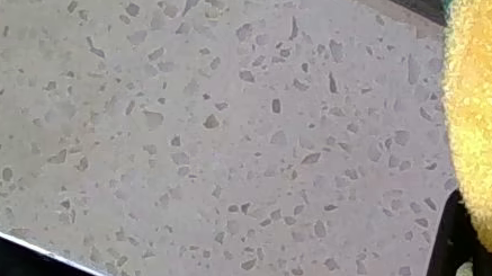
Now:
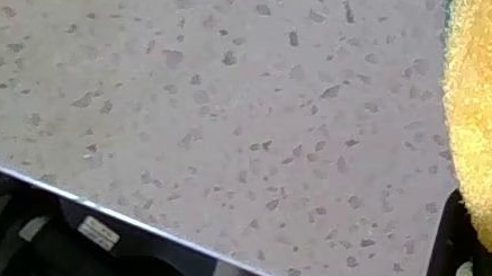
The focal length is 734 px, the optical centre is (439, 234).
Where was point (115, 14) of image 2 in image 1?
[95, 73]
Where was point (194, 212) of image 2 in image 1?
[168, 270]
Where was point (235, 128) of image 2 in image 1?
[214, 190]
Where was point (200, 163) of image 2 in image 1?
[177, 223]
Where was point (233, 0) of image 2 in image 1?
[217, 66]
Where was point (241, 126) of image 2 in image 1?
[220, 188]
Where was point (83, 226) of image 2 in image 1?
hidden
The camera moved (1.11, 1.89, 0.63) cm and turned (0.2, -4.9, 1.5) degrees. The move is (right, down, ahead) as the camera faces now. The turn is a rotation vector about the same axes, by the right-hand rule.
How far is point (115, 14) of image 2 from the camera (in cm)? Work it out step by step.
Same point in image 1: (95, 73)
Lens distortion: small
Corrected for the turn = (95, 73) rotated by (-0.2, 4.9, -1.5) degrees = (165, 89)
Disparity in y = 89 - 14 = 75 px
Pixels from centre = 89 - 234 = -145 px
Depth = (focal length * move down - pixels from centre * move ahead) / disparity = (734 * 1.89 - (-145) * 0.63) / 75 = (1387.26 - (-91.35)) / 75 = 1478.61 / 75 = 19.7 cm
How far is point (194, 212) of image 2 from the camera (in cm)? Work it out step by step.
Same point in image 1: (168, 270)
Lens distortion: small
Corrected for the turn = (168, 270) rotated by (-0.2, 4.9, -1.5) degrees = (238, 278)
Disparity in y = 278 - 212 = 66 px
Pixels from centre = 278 - 234 = 44 px
Depth = (focal length * move down - pixels from centre * move ahead) / disparity = (734 * 1.89 - 44 * 0.63) / 66 = (1387.26 - 27.72) / 66 = 1359.54 / 66 = 20.6 cm
